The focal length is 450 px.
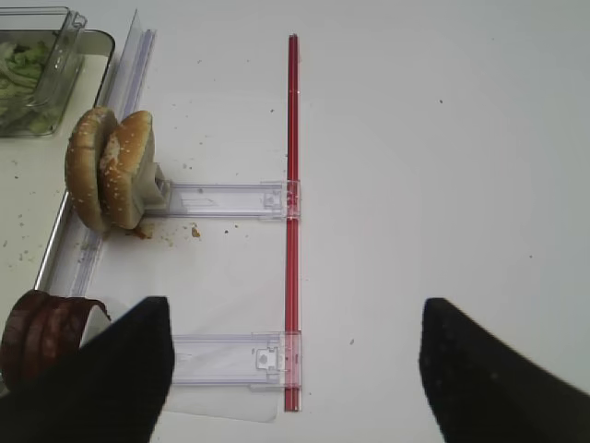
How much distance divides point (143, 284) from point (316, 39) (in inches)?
13.22

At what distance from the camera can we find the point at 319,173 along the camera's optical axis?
416 mm

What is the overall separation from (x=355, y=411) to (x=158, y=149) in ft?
0.935

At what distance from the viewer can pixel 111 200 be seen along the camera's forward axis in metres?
0.323

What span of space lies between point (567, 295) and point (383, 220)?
15.3 centimetres

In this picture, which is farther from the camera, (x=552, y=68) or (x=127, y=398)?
(x=552, y=68)

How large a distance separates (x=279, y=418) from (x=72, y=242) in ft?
0.710

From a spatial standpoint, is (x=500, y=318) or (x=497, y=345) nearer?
(x=497, y=345)

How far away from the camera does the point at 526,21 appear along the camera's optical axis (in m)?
0.545

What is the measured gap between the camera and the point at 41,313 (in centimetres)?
27.1

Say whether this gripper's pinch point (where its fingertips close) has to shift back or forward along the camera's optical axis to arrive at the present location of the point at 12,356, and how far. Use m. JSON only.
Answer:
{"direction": "forward", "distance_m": 0.136}

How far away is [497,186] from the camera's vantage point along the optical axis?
16.20 inches

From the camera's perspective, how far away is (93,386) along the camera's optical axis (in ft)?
0.254

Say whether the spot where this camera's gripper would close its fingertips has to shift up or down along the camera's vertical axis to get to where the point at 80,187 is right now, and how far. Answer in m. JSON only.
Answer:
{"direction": "up", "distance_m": 0.047}

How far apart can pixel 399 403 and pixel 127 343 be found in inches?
10.43

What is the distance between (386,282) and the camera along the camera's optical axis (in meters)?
0.358

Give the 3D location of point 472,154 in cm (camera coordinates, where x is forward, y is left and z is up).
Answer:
(43.2, -16.7, 5.1)

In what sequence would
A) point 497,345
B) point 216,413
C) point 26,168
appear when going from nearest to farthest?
point 497,345
point 216,413
point 26,168

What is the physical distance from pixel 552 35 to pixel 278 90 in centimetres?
33.3

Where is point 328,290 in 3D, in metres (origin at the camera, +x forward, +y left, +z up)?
(0.354, -0.024, -0.065)

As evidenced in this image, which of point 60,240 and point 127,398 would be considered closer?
point 127,398

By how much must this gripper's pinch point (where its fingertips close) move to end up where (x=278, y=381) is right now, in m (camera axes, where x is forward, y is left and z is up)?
(0.197, 0.013, -0.089)

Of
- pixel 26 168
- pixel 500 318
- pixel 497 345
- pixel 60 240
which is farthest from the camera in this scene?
pixel 26 168

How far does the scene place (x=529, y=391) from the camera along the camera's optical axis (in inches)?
2.95

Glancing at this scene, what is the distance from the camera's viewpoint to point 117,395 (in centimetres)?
8.7

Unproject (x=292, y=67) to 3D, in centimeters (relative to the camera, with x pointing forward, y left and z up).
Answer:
(49.2, 0.5, 15.2)

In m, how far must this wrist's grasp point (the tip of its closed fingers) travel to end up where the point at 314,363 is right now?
0.219
